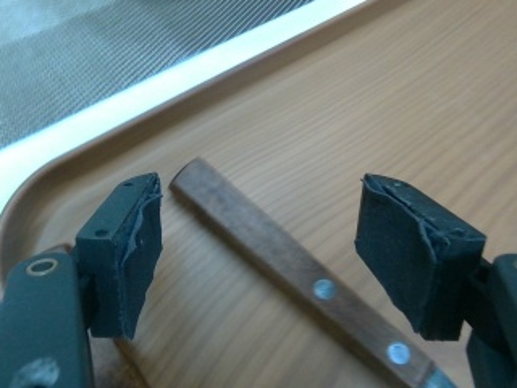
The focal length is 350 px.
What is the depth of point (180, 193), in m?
0.127
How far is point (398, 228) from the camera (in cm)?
8.2
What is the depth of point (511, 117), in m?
0.158
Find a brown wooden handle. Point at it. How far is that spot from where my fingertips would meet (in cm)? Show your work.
Where the fingertips would meet: at (255, 200), depth: about 11.2 cm
Brown wooden handle: at (356, 325), depth: about 11.0 cm
Forward = object depth - fingertip depth = 11.0 - 11.2 = -0.2 cm
Right of the fingertips: about 3.1 cm
Down from the fingertips: about 3.9 cm
Total distance = sqrt(forward^2 + right^2 + down^2) = sqrt((-0.2)^2 + 3.1^2 + 3.9^2) = 5.0 cm
